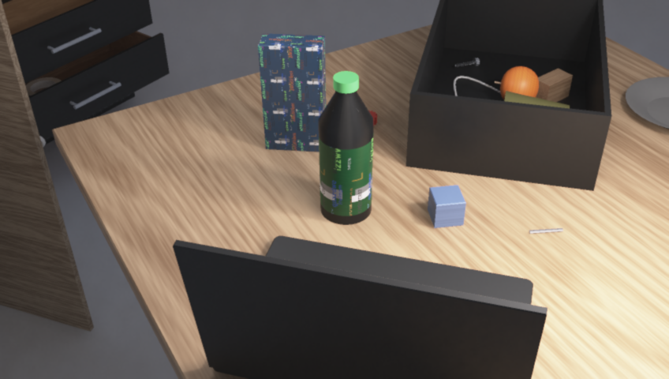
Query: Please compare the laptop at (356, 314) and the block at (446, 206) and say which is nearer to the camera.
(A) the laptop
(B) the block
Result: A
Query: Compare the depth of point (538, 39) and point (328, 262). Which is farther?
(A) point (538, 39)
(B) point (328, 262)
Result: A
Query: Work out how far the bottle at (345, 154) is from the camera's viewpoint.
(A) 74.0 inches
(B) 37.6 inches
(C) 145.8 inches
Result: B
